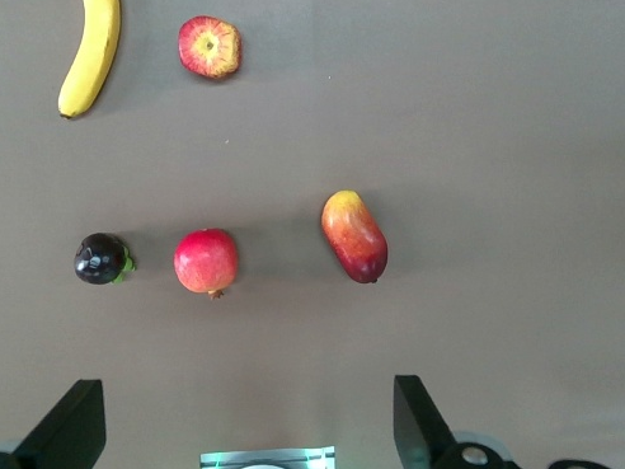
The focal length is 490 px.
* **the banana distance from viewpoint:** 0.550 m.
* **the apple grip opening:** 0.067 m.
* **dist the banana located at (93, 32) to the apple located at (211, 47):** 0.139 m.
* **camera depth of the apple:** 0.531 m.
